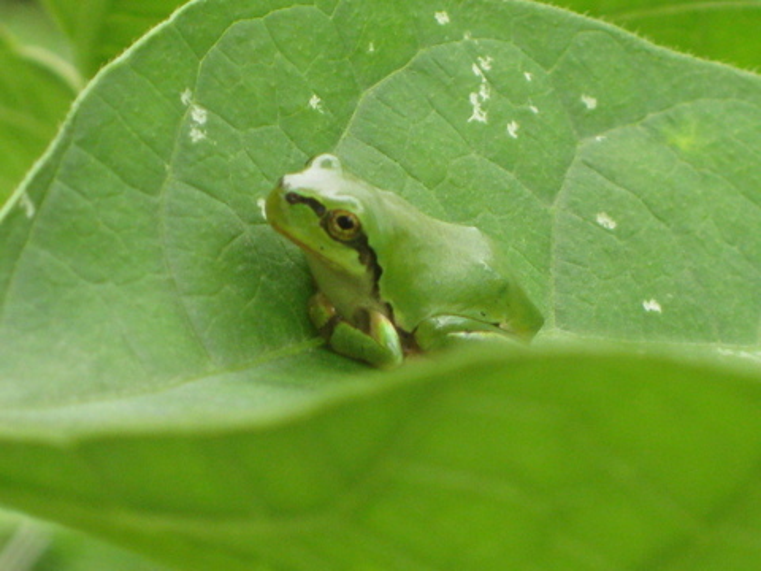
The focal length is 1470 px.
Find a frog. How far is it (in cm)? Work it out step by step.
Location: (395, 272)
Endpoints: (268, 199), (525, 341)
Apparent size = √((525 − 268)² + (341 − 199)²) = 294 px
Physical size ≈ 2.9 cm
Depth = focal length × physical size / apparent size = 1470 × 2.9 / 294 = 14.5 cm
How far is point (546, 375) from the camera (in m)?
0.089
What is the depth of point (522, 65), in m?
0.148
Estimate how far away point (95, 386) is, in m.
0.112
